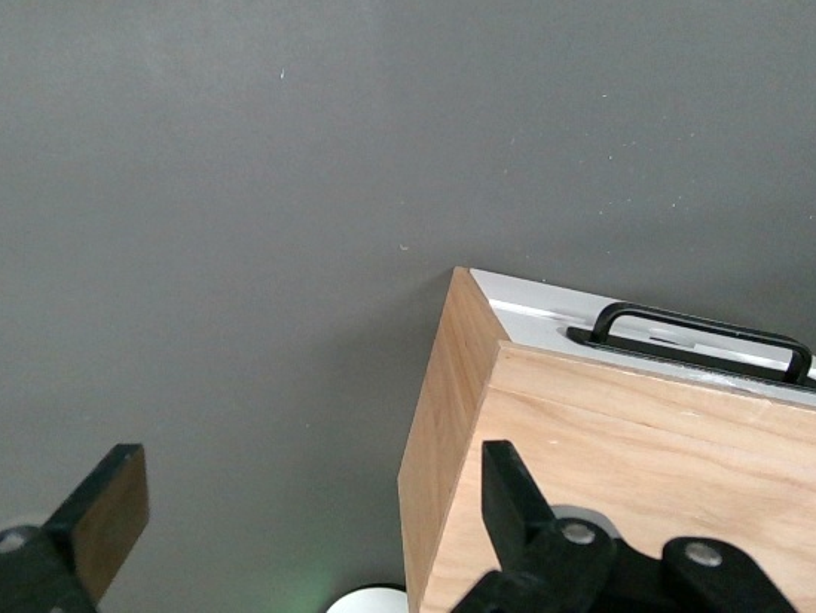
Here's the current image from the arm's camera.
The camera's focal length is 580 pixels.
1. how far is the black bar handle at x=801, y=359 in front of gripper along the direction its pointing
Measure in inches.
For the fingertips to be even with the black bar handle at x=801, y=359, the arm must advance 10.4 in.
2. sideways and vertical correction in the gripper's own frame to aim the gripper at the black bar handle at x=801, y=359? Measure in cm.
To center the black bar handle at x=801, y=359 on the tool axis, the gripper moves 34.9 cm to the right and 3.4 cm down.
